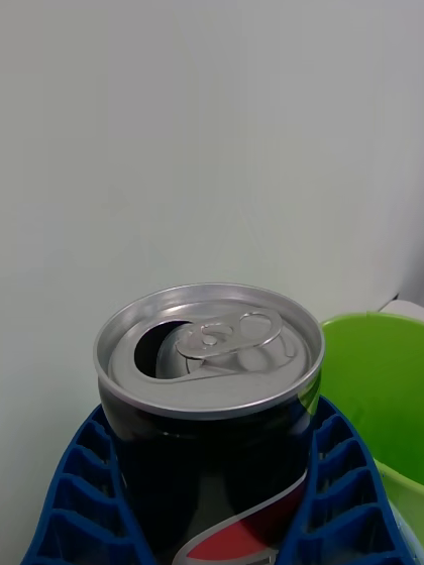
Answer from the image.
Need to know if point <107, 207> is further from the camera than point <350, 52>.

No

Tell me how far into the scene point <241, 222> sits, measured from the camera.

30.7 centimetres

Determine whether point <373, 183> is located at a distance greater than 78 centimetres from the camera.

No

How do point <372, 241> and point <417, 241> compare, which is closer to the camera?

Point <372, 241>

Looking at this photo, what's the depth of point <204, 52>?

21.6 centimetres

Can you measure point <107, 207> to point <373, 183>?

35.0 centimetres

